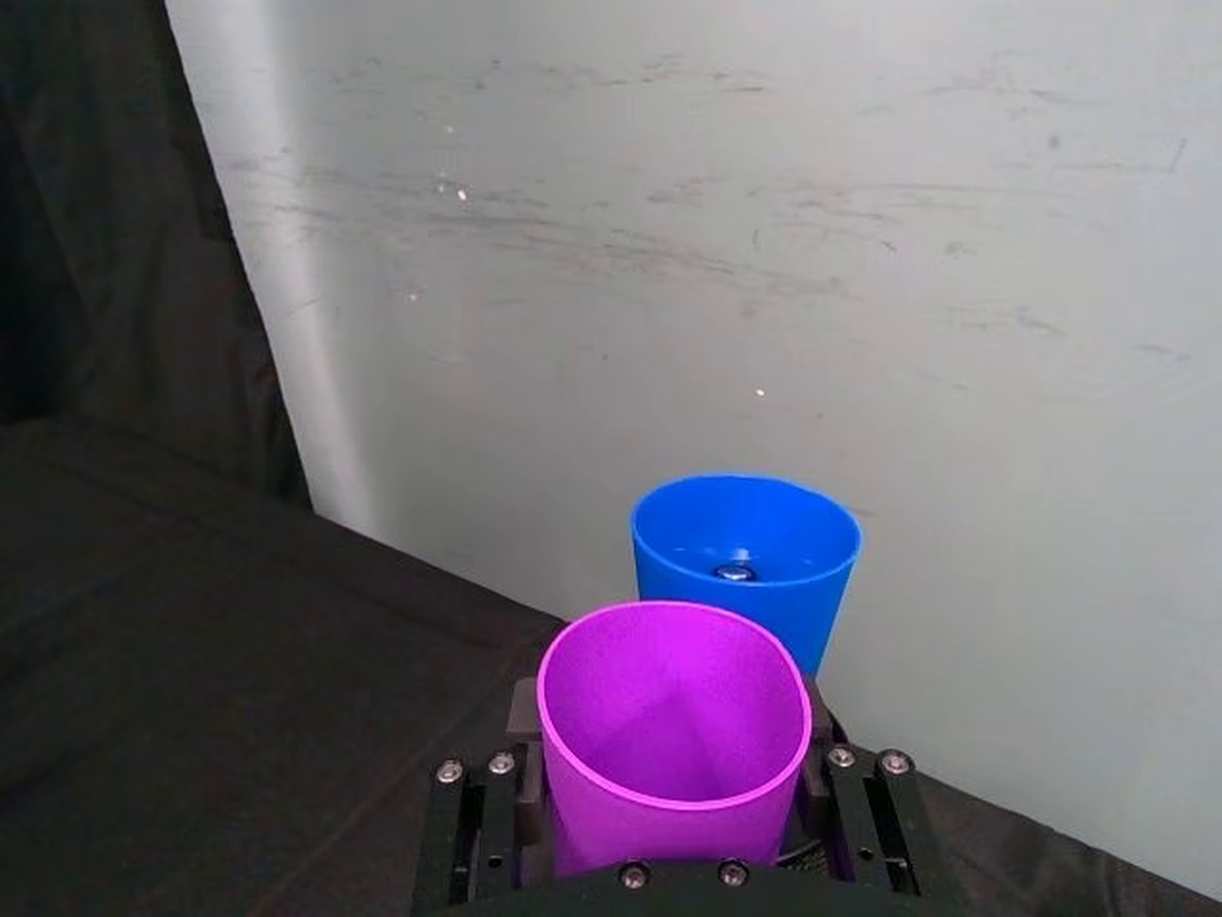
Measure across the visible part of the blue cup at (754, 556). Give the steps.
True size: about 6.1 cm
Endpoints: (639, 504), (841, 596)
Size in the image = sqrt((841 - 639)^2 + (596 - 504)^2) = 222 px
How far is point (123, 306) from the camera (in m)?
0.771
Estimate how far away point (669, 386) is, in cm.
69.8
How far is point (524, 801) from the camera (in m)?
0.130
